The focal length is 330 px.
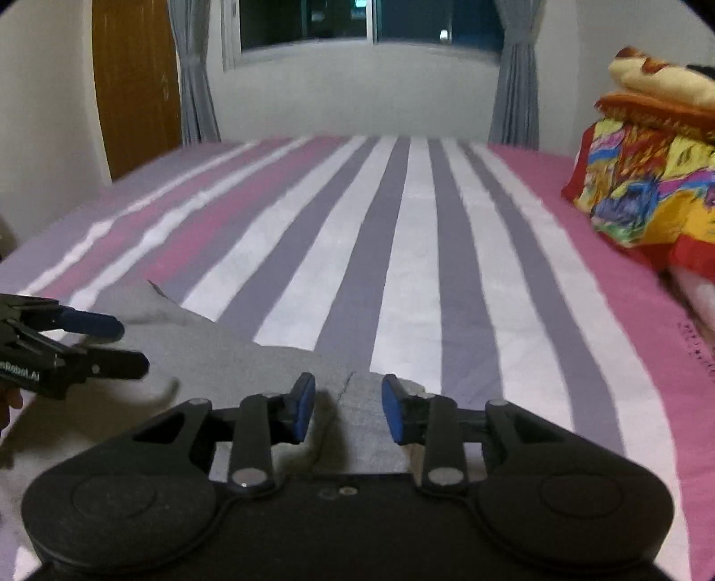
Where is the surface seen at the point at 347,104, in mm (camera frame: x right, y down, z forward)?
(-11, -1121, 1570)

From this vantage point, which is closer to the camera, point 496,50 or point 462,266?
point 462,266

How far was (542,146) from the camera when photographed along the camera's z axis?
1497 mm

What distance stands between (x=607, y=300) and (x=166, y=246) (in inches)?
22.41

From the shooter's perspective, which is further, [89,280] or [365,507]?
[89,280]

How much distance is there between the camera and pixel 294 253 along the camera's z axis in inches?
14.49

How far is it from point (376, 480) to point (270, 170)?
72.4 cm

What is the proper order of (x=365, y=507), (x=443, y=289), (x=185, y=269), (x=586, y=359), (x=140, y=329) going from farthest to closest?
(x=185, y=269)
(x=443, y=289)
(x=586, y=359)
(x=140, y=329)
(x=365, y=507)

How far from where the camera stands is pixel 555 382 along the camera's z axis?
0.213 metres

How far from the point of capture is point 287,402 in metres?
0.098

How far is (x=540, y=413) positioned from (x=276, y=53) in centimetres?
202.1

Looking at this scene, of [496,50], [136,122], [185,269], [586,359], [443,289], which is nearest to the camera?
[586,359]

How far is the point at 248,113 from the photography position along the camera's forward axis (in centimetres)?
163.7

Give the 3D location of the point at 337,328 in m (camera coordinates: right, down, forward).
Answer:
(-0.010, 0.016, 0.268)

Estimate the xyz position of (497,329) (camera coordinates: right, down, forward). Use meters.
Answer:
(0.125, 0.018, 0.261)

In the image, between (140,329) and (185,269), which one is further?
(185,269)

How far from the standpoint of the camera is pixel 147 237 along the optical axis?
17.32 inches

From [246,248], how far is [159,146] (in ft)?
6.743

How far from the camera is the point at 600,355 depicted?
0.754 feet

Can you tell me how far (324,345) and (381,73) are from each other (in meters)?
1.772

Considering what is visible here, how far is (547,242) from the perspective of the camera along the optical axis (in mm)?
390

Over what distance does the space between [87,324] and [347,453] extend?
14.2 cm

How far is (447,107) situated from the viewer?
59.27 inches
